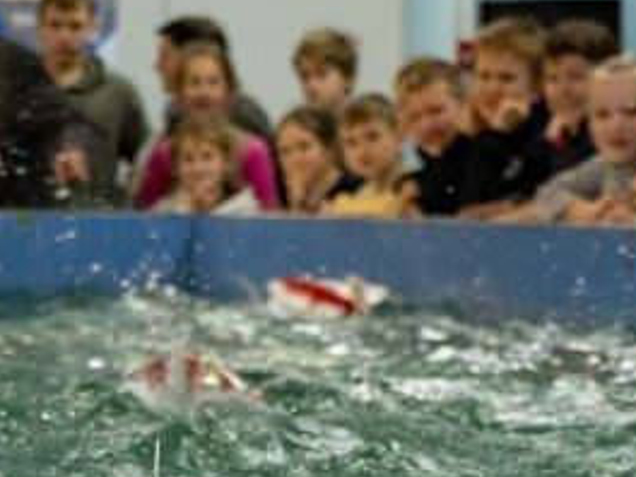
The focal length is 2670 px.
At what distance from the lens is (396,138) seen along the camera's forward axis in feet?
27.8

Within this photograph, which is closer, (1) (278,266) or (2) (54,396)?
(2) (54,396)

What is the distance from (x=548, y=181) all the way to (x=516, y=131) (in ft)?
1.33

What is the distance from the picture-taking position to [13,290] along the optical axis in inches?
313

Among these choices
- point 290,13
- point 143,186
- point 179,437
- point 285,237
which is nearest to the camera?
point 179,437

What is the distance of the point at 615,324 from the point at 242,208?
250cm

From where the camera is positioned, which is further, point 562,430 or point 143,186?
point 143,186

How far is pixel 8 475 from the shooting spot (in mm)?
3794

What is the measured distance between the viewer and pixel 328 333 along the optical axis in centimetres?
635

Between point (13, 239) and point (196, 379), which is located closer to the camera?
point (196, 379)

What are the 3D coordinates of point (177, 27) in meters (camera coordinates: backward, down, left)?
(-9.70, -0.76, 0.51)

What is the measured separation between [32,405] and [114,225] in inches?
137

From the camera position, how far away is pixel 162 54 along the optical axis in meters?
9.77

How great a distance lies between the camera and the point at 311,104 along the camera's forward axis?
9.29 meters

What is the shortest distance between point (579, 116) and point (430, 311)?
1059 mm

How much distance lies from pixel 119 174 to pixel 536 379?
4331 mm

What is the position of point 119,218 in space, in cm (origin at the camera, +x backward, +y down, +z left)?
(-819, -6, 60)

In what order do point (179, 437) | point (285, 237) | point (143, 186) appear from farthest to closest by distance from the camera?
1. point (143, 186)
2. point (285, 237)
3. point (179, 437)

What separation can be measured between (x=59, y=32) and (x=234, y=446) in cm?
527

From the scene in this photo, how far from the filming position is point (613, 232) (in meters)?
6.36

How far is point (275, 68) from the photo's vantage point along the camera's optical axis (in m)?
14.5

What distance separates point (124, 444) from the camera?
416cm

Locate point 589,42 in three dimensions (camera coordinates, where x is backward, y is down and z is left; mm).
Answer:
(-7649, -563, -776)
